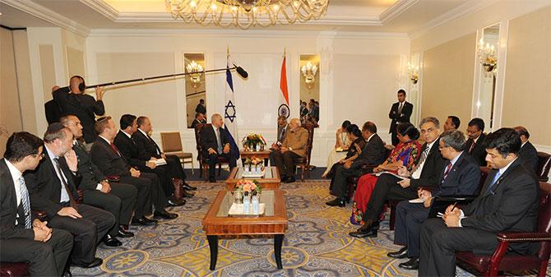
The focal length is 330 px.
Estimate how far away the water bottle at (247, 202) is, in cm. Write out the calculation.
Opposite edges: (247, 192), (246, 215)
Real size ≈ 23.4 cm
Apparent size = √((247 − 246)² + (215 − 192)²) = 23 px
Distance from the camera = focal length × real size / apparent size = 330 × 23.4 / 23 = 335.7 cm
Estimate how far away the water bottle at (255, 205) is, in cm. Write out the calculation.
Opposite edges: (255, 192), (255, 215)
Real size ≈ 22.8 cm
Apparent size = 215 − 192 = 23 px
Distance from the camera = focal length × real size / apparent size = 330 × 22.8 / 23 = 327.1 cm
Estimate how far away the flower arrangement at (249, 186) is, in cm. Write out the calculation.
Opposite edges: (234, 186), (261, 187)
Real size ≈ 28.9 cm
Apparent size = √((261 − 234)² + (187 − 186)²) = 27 px
Distance from the camera = focal length × real size / apparent size = 330 × 28.9 / 27 = 353.2 cm
